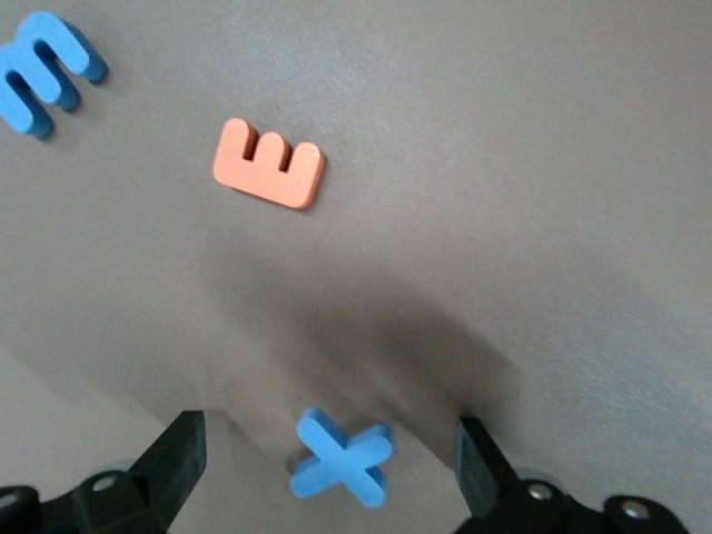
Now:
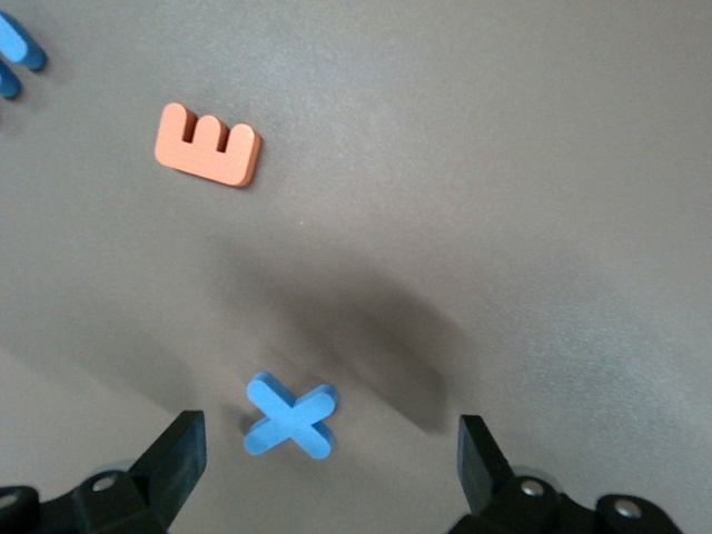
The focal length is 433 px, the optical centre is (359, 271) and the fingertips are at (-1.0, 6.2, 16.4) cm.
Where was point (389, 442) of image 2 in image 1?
[449, 492]
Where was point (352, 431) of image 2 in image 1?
[408, 477]
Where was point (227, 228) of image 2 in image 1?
[284, 252]
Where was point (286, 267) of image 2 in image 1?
[344, 296]
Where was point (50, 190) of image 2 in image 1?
[102, 205]
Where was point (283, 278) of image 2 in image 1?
[339, 308]
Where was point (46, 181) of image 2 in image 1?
[98, 196]
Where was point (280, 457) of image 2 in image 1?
[330, 503]
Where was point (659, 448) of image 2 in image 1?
out of view
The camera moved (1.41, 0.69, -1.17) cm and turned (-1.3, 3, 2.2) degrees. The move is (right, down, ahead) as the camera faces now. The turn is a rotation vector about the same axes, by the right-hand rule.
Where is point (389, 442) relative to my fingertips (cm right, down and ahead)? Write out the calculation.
Match in image 1: (449, 492)
Lens distortion: small
With the camera's turn undone = (449, 492) rotated by (1.3, -3, -2.2) degrees = (433, 475)
Shift in x = 433 - 389 = 44 px
Pixels from centre = 433 - 359 = 74 px
Depth = (focal length * move right - pixels from centre * move ahead) / shift = (433 * 1.41 - 74 * (-1.17)) / 44 = (610.53 - (-86.58)) / 44 = 697.11 / 44 = 15.8 cm
Right of the camera = (x - centre x) * depth / focal length = (389 - 359) * 15.8 / 433 = 1.1 cm
Down from the camera = (y - centre y) * depth / focal length = (442 - 271) * 15.8 / 433 = 6.2 cm
Offset = (right, down, depth) - fingertips = (1.1, 6.2, 15.8) - (-1.0, 6.2, 16.4) = (2.1, 0.0, -0.6) cm
Would the fingertips close on that exact spot? maybe
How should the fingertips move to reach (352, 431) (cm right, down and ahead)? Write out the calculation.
Match in image 1: (408, 477)
Lens distortion: small
With the camera's turn undone = (408, 477) rotated by (1.3, -3, -2.2) degrees = (392, 463)
Shift in x = 392 - 352 = 40 px
Pixels from centre = 392 - 359 = 33 px
Depth = (focal length * move right - pixels from centre * move ahead) / shift = (433 * 1.41 - 33 * (-1.17)) / 40 = (610.53 - (-38.61)) / 40 = 649.14 / 40 = 16.2 cm
Right of the camera = (x - centre x) * depth / focal length = (352 - 359) * 16.2 / 433 = -0.3 cm
Down from the camera = (y - centre y) * depth / focal length = (431 - 271) * 16.2 / 433 = 6.0 cm
Offset = (right, down, depth) - fingertips = (-0.3, 6.0, 16.2) - (-1.0, 6.2, 16.4) = (0.7, -0.2, -0.2) cm
Would the fingertips close on that exact spot? yes
